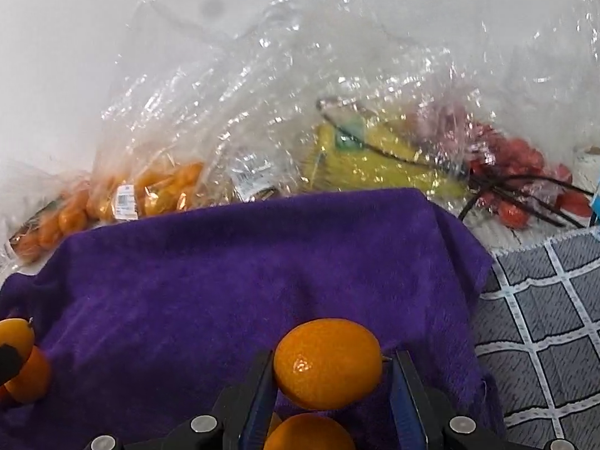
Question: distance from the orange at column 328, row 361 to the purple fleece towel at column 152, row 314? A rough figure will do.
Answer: 17 centimeters

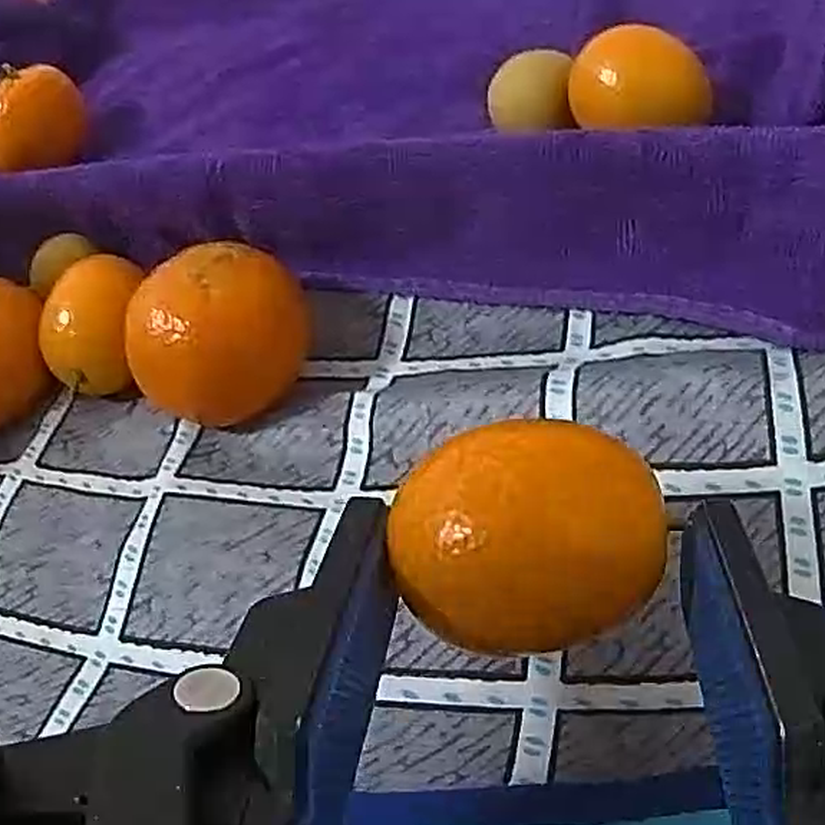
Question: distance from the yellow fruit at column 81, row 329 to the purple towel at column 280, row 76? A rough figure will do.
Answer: 14 centimeters

